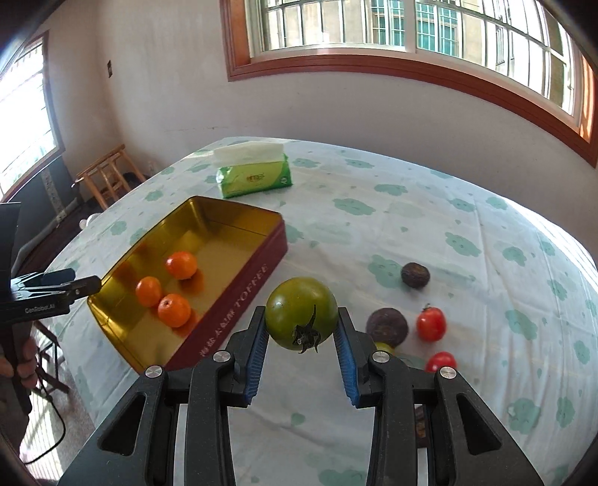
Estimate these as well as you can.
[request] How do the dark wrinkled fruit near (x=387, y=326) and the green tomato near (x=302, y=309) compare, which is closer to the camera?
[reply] the green tomato
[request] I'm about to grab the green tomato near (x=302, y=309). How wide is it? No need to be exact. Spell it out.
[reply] thirty-three millimetres
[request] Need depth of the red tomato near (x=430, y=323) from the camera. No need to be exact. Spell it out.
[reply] one hundred eighty-seven millimetres
